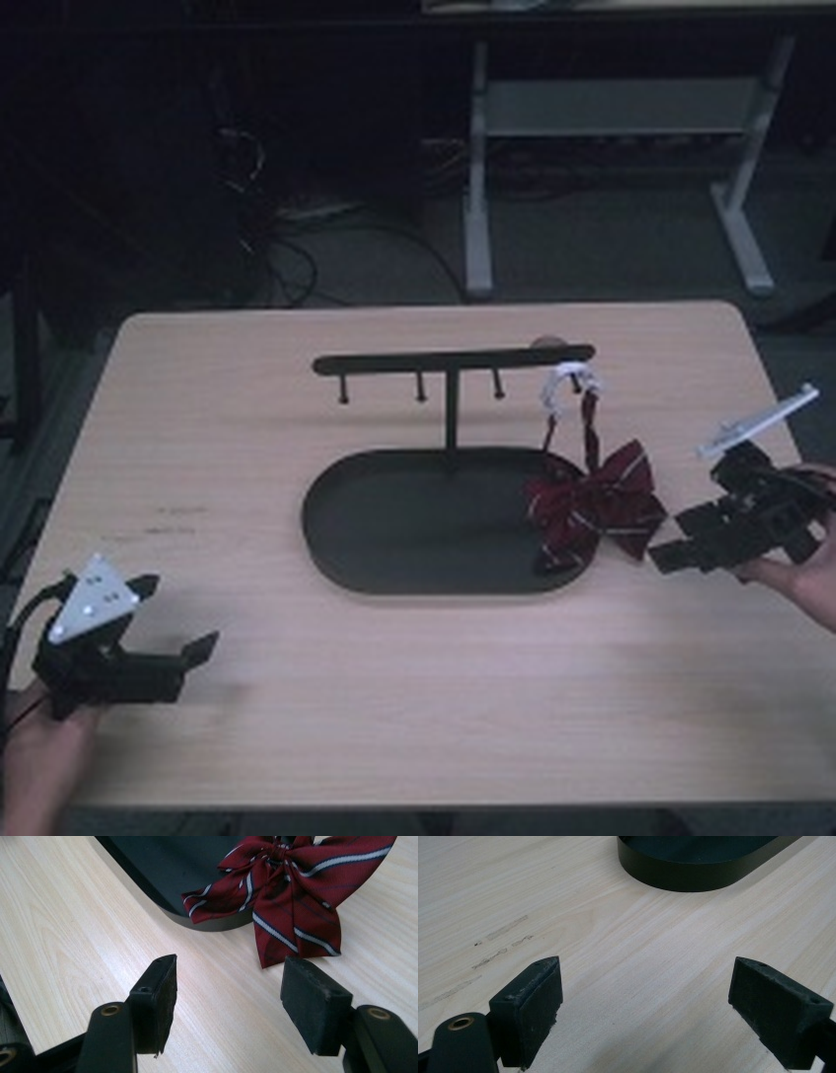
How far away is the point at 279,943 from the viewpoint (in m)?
0.169

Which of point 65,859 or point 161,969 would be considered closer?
point 161,969

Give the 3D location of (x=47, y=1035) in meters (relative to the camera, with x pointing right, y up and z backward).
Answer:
(-0.159, -0.080, -0.210)

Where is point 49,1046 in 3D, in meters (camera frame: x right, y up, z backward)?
(-0.154, -0.089, -0.206)

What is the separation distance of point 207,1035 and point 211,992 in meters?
0.035

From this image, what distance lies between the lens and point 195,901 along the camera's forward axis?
18.3 centimetres

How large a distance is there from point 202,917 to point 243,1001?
77mm

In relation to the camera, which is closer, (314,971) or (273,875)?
(314,971)

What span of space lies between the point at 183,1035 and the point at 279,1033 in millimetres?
78

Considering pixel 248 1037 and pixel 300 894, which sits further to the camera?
pixel 248 1037

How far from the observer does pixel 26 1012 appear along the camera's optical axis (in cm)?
22.2

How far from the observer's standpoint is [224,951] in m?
0.196

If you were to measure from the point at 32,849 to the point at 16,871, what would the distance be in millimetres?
36

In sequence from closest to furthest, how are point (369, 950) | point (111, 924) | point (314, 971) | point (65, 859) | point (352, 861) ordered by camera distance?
1. point (314, 971)
2. point (352, 861)
3. point (369, 950)
4. point (111, 924)
5. point (65, 859)

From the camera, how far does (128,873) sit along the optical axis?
235 mm

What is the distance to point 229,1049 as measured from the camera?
17.2 cm

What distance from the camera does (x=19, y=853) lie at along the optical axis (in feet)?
0.962

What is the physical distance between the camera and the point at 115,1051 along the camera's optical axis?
5.1cm

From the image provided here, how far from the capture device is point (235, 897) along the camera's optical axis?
0.189m

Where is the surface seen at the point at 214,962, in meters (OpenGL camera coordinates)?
(0.005, -0.008, -0.195)

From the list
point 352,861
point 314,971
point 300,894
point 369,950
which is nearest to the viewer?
point 314,971

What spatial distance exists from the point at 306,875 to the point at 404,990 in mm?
114

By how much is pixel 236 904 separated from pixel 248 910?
0.014 metres
